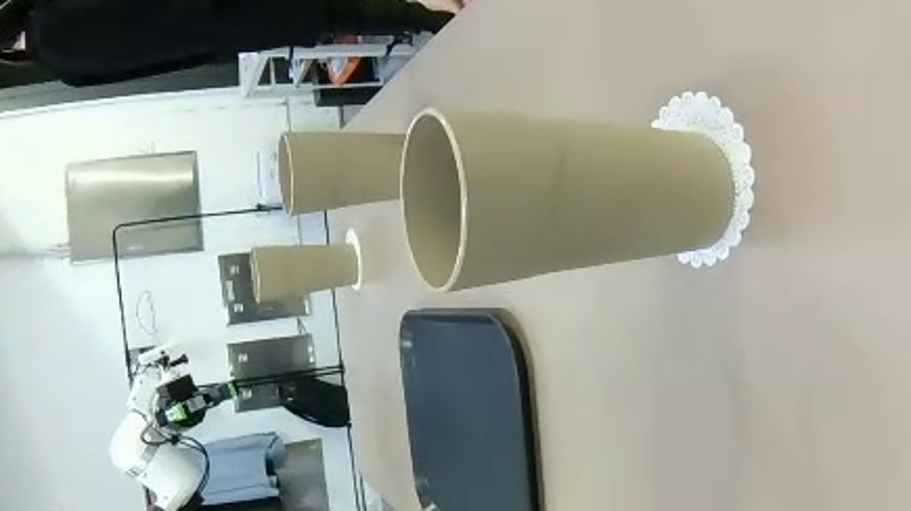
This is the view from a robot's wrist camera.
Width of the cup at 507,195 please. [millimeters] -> approx. 68 millimeters
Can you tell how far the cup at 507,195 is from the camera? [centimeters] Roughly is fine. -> approx. 31 centimeters
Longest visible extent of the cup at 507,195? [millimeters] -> approx. 172 millimeters
